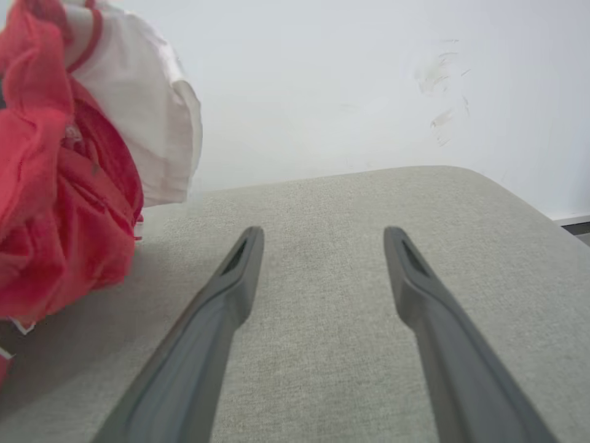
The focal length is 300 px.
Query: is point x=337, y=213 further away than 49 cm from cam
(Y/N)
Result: N
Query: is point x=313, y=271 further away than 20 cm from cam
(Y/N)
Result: Y
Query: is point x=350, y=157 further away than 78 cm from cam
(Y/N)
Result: N
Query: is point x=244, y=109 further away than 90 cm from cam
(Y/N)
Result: N
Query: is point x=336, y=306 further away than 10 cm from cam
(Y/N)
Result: Y
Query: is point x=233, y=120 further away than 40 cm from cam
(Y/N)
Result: Y
